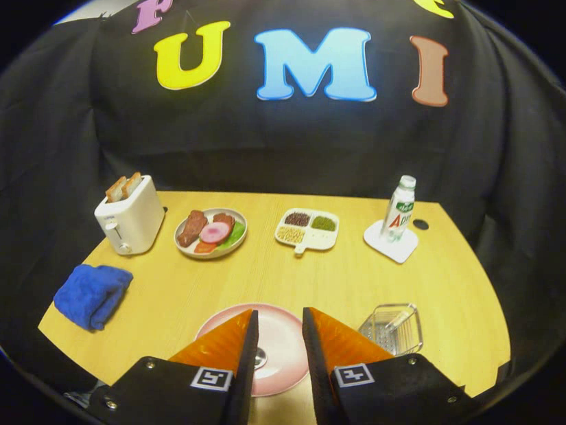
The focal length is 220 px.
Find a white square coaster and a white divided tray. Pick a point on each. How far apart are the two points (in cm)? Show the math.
White square coaster: pixel (391, 249), depth ≈ 50.1 cm
White divided tray: pixel (307, 230), depth ≈ 57.0 cm
Offset in the image plane ≈ 21.5 cm
Depth offset = 57.0 - 50.1 = 6.9 cm
Total distance = sqrt(offset in the image plane^2 + depth offset^2) = sqrt(21.5^2 + 6.9^2) = 22.6 cm
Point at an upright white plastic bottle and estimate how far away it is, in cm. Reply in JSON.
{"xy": [401, 208], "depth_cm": 45.6}
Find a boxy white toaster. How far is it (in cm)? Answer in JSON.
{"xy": [130, 222], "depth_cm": 42.9}
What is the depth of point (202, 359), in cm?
7.7
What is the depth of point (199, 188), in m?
0.786
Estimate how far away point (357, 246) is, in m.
0.530
